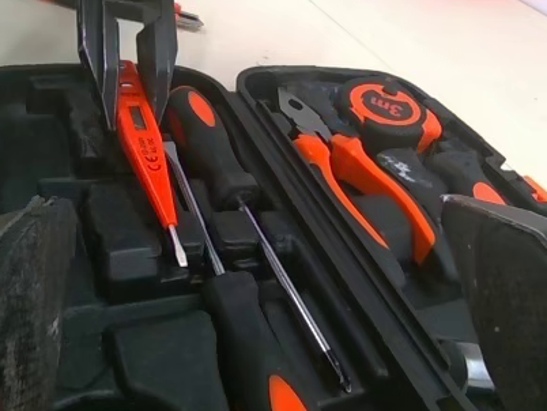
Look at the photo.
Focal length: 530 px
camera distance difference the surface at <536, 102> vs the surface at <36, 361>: 429mm.
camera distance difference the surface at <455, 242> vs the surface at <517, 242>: 21mm.
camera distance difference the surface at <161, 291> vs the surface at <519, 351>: 131mm.
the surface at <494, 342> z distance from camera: 87mm.
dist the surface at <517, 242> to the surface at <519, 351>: 15mm.
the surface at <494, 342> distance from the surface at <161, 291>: 147mm.
